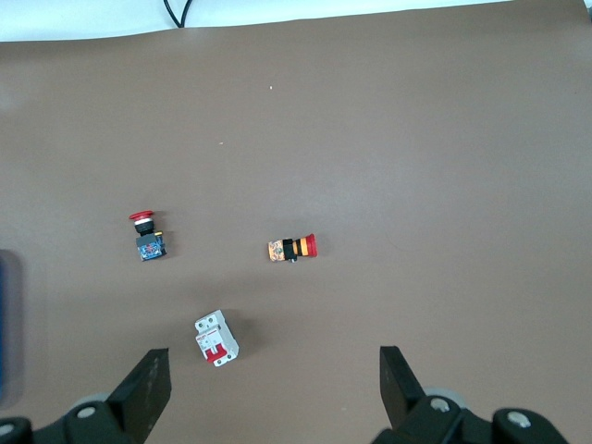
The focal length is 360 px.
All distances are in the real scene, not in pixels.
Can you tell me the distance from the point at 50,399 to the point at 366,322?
545mm

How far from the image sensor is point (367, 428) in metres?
0.600

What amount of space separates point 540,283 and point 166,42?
30.14 inches

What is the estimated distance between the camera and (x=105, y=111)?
60.5cm

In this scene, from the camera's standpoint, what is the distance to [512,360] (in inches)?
23.92

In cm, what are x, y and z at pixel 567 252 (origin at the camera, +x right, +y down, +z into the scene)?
(46.6, 5.0, 61.3)

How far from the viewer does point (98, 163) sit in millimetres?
603

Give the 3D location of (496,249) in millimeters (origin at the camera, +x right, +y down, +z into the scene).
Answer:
(341, 45, 611)

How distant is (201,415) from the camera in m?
0.596

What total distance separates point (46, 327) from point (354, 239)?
0.539 meters

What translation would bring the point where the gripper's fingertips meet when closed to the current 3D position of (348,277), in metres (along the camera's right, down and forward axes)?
(0.096, 0.031, 0.442)

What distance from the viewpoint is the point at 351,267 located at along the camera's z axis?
1.989 ft

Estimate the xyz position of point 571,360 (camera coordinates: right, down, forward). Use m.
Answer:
(0.469, 0.235, 0.609)

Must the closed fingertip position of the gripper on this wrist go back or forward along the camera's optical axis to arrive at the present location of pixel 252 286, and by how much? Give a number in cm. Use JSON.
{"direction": "forward", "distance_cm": 43.9}

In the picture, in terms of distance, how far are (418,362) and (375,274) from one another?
0.548 ft

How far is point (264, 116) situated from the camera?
2.001ft

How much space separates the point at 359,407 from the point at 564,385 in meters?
0.355

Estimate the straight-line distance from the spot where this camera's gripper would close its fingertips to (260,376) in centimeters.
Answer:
48.1

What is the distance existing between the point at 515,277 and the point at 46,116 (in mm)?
848

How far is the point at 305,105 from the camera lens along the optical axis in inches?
24.08

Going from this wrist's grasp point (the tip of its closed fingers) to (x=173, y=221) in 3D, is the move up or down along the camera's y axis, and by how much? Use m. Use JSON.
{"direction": "up", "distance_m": 0.063}

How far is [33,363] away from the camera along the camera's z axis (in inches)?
23.37
